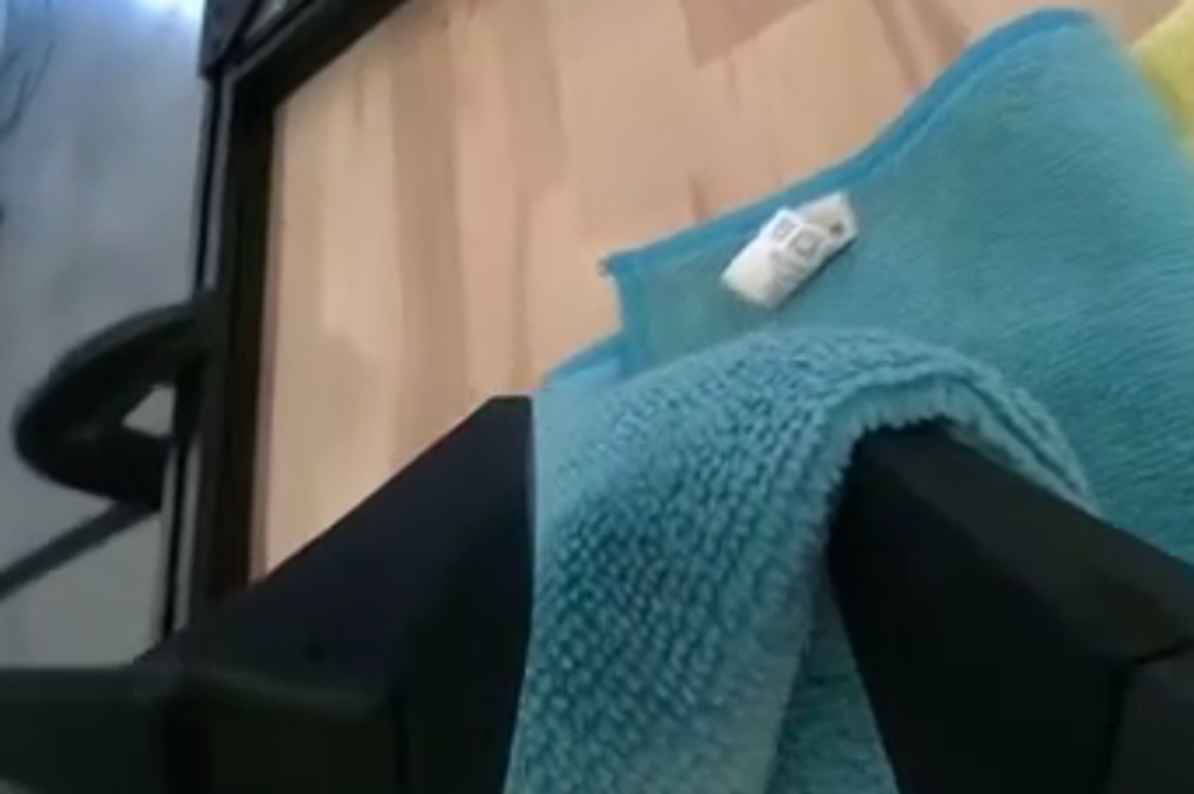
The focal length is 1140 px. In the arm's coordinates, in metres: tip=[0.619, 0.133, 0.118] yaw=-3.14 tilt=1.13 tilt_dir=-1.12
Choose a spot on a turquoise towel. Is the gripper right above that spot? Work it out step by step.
Turquoise towel: pixel (698, 533)
Where the gripper would land: (668, 443)
Gap right in the image ≈ 0.007 m
Gap up in the image ≈ -0.013 m
Image right, in the arm's axes = (cos(yaw), sin(yaw)) = (cos(-3.14), sin(-3.14)) = (-1.000, -0.002)
Image up, in the arm's axes = (-sin(yaw), cos(yaw)) = (0.002, -1.000)
Move = gap right · image right + gap up · image up = 0.007 · (-1.000, -0.002) + (-0.013) · (0.002, -1.000) = (-0.007, 0.013) m
New position = tip + move = (0.619, 0.133) + (-0.007, 0.013) = (0.612, 0.146) m
Length of the move = √((-0.007)² + 0.013²) = 0.015 m
Lined up (within 0.02 m)? 0.015 < 0.02, so yes
